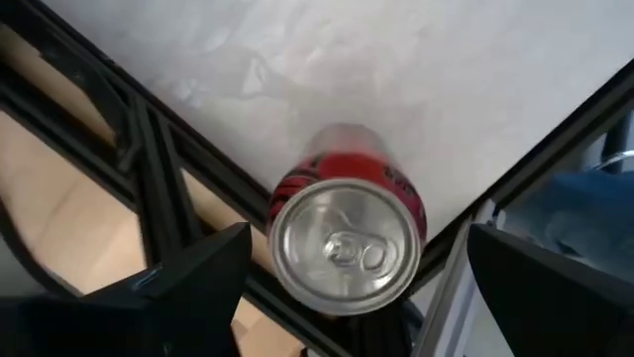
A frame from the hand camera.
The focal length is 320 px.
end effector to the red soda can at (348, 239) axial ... 11 millimetres
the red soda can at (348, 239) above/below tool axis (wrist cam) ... Down by 7 millimetres
